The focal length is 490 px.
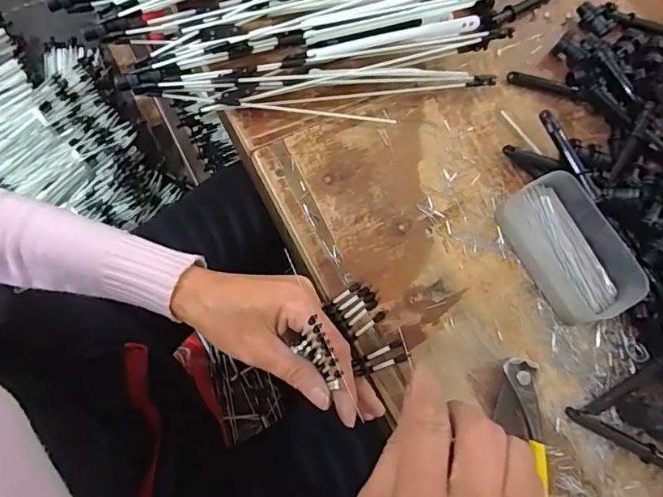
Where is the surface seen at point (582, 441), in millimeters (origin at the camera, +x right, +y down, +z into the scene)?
(193, 150, 398)

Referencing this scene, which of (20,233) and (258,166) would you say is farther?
(258,166)

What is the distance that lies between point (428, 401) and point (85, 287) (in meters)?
0.262

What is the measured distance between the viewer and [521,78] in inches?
18.65

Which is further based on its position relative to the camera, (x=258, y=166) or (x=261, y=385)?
(x=261, y=385)

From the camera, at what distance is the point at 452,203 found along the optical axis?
433 millimetres

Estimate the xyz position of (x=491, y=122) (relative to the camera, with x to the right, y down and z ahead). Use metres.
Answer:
(0.145, -0.115, 0.462)

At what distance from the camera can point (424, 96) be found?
0.455 meters

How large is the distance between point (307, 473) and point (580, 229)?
12.60 inches

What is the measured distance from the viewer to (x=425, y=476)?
21.0 cm

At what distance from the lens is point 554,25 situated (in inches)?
19.95

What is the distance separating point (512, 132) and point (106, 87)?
84.5 cm

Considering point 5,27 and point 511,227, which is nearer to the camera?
point 511,227

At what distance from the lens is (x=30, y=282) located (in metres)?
0.359

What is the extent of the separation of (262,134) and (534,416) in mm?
311

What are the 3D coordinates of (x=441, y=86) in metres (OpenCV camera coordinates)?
(0.098, -0.146, 0.451)

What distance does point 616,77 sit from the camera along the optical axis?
462 millimetres

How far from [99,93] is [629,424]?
101.9 cm

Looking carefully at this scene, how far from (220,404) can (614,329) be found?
0.799 meters

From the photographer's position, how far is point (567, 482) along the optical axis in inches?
15.30

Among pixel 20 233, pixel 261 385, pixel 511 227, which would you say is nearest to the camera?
pixel 20 233

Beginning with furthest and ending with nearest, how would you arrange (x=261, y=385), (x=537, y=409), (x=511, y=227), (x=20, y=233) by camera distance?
(x=261, y=385), (x=511, y=227), (x=537, y=409), (x=20, y=233)

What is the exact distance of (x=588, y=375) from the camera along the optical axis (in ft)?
1.349
